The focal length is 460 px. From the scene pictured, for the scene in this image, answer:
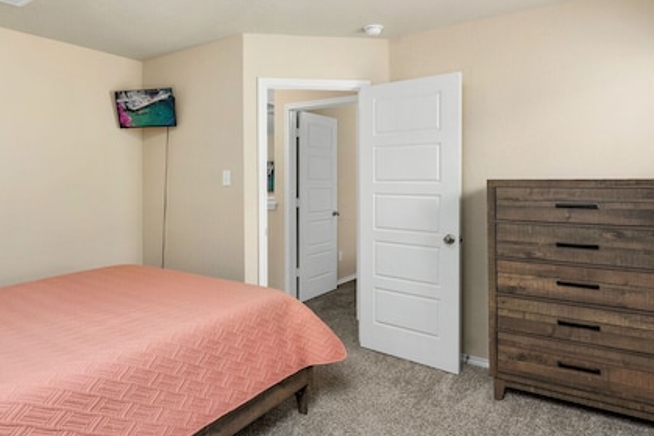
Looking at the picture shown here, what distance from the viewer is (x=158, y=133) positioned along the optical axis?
12.4 ft

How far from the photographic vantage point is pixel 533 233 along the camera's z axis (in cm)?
268

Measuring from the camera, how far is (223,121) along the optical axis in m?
3.37

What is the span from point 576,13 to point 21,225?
387cm

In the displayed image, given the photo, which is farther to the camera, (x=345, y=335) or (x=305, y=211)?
(x=305, y=211)

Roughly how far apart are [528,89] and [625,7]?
628 mm

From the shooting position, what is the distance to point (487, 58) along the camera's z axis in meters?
3.14

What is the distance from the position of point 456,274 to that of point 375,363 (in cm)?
82

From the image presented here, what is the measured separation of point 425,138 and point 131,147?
2.42m

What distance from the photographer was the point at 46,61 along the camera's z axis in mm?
3138

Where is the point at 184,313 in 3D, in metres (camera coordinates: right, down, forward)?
(-0.64, 0.42, 2.05)

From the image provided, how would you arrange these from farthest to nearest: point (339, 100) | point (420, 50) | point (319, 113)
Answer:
point (319, 113) > point (339, 100) > point (420, 50)

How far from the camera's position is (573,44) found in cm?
288

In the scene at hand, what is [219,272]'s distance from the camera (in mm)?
3502

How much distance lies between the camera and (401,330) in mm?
3399

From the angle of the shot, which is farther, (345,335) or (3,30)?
(345,335)

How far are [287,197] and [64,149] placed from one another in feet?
6.83

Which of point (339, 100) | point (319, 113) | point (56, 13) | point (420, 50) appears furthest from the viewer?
point (319, 113)

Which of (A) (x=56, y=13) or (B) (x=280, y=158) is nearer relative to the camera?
(A) (x=56, y=13)

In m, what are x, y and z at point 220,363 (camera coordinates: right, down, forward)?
(-0.45, 0.60, 1.95)

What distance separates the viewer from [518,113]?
307 centimetres

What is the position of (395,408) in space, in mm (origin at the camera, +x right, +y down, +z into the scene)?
(354, 1020, 2653)

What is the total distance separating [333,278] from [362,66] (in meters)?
2.58
